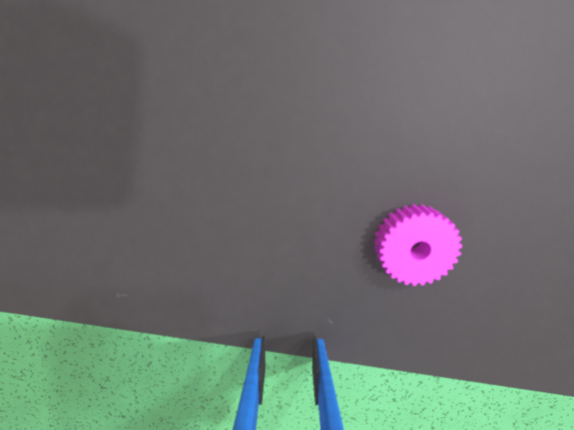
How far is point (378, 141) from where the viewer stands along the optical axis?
0.294 ft

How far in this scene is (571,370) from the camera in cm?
11.4

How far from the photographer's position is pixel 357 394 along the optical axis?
0.121m

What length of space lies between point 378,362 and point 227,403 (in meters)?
0.059

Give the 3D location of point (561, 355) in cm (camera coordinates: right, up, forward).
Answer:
(9.4, -4.8, 11.2)

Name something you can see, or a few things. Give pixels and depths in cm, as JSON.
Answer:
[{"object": "gear", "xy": [422, 255], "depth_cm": 9.5}]

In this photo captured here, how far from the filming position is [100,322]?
0.112m

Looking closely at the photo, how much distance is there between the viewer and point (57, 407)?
12.7 centimetres

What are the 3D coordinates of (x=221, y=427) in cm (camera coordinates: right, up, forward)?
(-2.5, -8.3, 12.8)

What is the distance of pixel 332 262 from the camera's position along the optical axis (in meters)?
0.102

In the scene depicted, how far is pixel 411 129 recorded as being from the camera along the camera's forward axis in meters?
0.088

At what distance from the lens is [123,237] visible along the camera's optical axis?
10.1 cm
